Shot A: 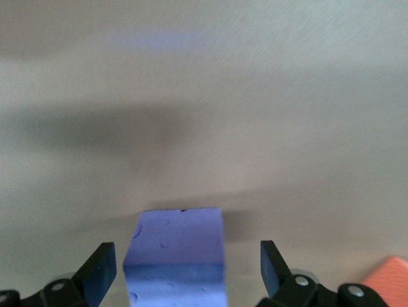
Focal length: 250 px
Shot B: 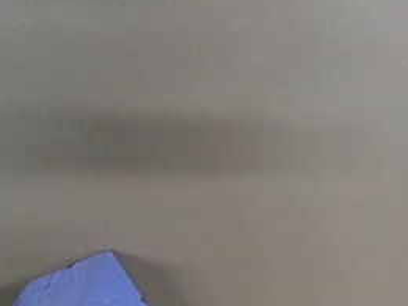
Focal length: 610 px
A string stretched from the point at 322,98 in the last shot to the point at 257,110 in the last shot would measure 0.04 metres.
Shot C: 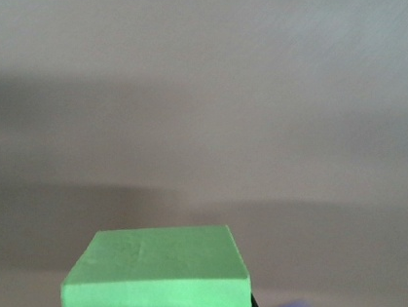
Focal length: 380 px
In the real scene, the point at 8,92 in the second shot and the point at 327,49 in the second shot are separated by 0.18 metres, point to point.
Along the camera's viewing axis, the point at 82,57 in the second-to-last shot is 0.34 metres out.
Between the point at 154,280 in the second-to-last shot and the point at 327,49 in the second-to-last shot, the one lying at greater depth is the point at 154,280 in the second-to-last shot.
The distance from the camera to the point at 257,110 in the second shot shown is 0.34 metres.
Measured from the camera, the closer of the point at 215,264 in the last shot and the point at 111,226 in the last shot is the point at 215,264 in the last shot.
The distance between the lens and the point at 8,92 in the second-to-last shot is 0.35 metres.
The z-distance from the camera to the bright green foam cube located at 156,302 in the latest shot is 0.11 metres.
